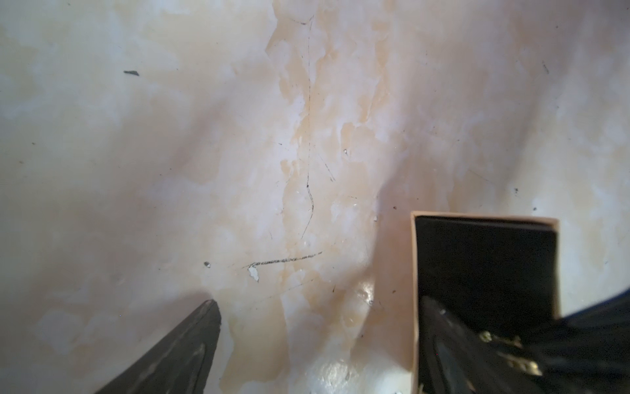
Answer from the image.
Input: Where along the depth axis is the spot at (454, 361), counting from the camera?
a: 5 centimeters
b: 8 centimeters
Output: b
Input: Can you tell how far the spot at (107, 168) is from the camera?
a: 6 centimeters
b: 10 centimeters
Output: b
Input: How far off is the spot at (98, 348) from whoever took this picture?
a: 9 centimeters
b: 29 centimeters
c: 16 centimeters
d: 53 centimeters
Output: a
